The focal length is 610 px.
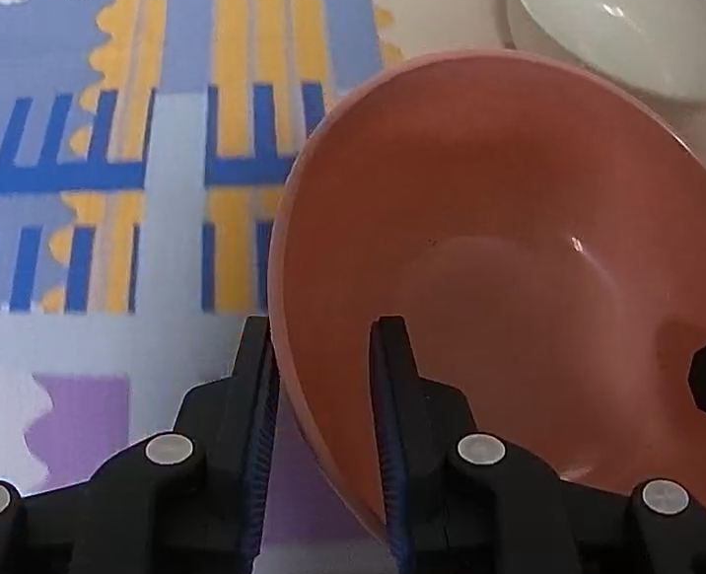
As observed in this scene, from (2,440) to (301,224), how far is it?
0.150 meters

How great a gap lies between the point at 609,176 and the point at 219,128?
172 mm

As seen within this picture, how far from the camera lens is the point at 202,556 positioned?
7.2 centimetres

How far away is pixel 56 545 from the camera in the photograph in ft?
0.229

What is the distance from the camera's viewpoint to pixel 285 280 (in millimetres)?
111

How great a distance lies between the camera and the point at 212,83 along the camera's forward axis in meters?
0.273

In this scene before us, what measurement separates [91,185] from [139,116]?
4.3 cm

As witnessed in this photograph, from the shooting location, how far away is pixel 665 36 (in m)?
0.288

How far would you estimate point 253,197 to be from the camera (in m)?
0.244

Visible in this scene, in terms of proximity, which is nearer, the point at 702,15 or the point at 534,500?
the point at 534,500

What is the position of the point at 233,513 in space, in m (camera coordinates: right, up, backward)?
(-0.016, -0.031, -0.077)

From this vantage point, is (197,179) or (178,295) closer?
(178,295)

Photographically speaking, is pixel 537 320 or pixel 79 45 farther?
pixel 79 45

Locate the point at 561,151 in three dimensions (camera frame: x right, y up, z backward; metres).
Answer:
(0.059, 0.036, -0.160)

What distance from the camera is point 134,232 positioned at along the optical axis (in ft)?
0.762

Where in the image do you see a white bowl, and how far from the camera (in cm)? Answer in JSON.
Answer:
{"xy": [624, 29], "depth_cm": 30.0}

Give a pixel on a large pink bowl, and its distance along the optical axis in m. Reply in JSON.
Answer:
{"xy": [529, 272], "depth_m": 0.168}

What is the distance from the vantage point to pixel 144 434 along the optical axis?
197 millimetres
